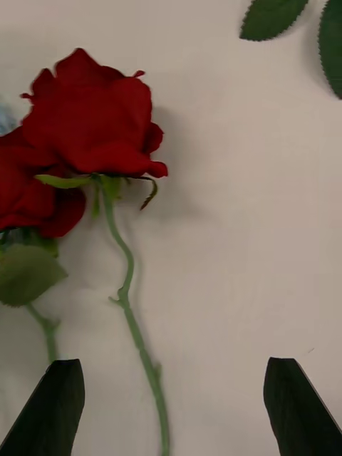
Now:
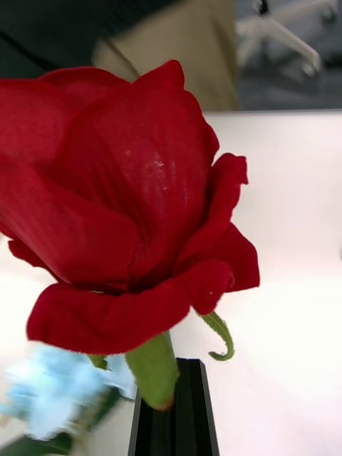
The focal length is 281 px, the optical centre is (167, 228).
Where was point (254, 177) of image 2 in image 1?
out of view
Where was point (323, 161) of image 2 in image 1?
out of view
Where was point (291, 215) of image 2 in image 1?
out of view
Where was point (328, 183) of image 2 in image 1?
out of view
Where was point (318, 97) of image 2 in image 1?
out of view
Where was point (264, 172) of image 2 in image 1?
out of view
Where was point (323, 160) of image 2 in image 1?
out of view
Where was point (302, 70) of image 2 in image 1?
out of view
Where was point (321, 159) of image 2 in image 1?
out of view
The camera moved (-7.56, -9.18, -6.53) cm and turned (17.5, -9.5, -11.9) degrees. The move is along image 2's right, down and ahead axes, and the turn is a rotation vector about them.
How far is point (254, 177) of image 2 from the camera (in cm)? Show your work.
In image 1: out of view, so can't triangulate
Depth by eye ~ 35.7 cm
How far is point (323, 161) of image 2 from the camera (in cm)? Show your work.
In image 1: out of view, so can't triangulate
Depth by eye ~ 33.2 cm
